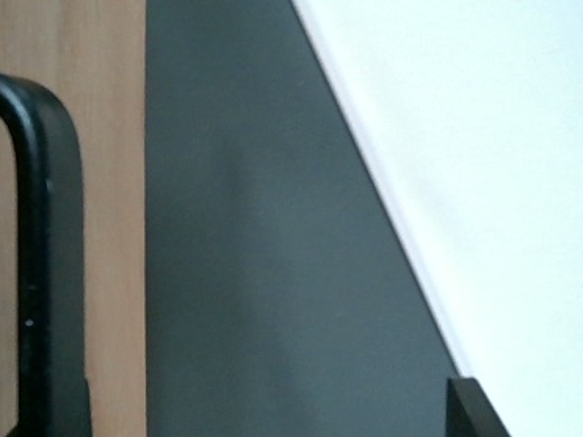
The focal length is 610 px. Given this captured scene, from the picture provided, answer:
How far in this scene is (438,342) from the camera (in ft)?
1.207

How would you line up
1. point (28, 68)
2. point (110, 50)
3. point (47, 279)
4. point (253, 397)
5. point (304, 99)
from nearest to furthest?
point (47, 279), point (28, 68), point (110, 50), point (304, 99), point (253, 397)

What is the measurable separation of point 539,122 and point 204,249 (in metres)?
0.220

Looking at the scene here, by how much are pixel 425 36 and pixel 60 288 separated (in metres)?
0.291

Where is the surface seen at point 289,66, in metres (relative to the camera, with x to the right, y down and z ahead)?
(-0.001, -0.095, 0.372)

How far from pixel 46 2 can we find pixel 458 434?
0.161 metres

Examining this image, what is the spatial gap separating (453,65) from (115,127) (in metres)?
0.216

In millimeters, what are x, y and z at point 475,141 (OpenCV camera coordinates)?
(108, -45, 350)

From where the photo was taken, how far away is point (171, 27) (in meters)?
0.388

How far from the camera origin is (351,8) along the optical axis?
0.358 m

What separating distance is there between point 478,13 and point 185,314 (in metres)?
0.263

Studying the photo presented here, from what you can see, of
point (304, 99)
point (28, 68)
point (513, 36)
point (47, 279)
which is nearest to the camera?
point (47, 279)

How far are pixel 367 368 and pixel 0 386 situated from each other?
0.846ft

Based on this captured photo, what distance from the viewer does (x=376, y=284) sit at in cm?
37.3

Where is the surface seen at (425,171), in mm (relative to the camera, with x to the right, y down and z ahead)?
(80, -28, 358)

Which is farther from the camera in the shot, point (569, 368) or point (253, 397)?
point (253, 397)

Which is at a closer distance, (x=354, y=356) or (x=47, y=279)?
(x=47, y=279)

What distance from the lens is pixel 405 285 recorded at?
36.9cm

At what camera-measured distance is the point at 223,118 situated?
0.385m

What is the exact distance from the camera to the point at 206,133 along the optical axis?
38.9 centimetres

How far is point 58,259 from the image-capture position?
115 millimetres

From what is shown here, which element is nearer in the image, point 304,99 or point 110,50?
point 110,50

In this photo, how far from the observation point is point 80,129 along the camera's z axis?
0.191 meters
